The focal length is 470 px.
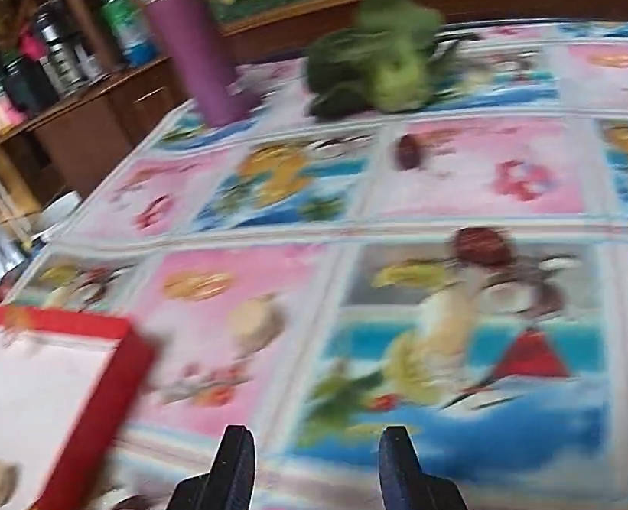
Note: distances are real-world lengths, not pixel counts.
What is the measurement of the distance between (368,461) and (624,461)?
9.7 centimetres

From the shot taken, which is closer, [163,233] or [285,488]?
[285,488]

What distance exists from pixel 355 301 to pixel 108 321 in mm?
134

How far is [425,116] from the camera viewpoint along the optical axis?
0.36 m

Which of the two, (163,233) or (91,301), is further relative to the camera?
(163,233)

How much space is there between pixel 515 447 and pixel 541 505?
0.03 meters

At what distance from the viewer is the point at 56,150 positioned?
153.6cm

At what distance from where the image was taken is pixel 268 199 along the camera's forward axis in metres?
0.34

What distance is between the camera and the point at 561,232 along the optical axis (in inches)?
8.70

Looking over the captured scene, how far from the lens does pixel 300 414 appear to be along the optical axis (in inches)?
7.47

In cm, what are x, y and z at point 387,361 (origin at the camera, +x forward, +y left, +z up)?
(19.7, -3.2, -4.5)

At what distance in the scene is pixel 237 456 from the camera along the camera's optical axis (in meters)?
0.10

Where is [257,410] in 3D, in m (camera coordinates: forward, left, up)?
(0.198, 0.025, -0.068)

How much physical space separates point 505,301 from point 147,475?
0.18 m

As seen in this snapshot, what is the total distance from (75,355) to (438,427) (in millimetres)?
219

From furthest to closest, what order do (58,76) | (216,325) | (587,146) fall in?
(58,76), (587,146), (216,325)

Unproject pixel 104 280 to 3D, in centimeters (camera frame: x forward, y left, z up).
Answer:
(33.0, 15.8, -1.6)

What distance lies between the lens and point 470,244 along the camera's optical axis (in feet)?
0.71

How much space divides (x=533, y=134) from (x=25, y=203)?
2.18 meters

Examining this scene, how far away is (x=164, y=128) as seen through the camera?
528mm

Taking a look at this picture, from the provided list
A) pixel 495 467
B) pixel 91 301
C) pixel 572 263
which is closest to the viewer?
pixel 495 467

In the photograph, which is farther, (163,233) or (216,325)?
(163,233)

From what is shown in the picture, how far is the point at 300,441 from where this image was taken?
17.9 centimetres
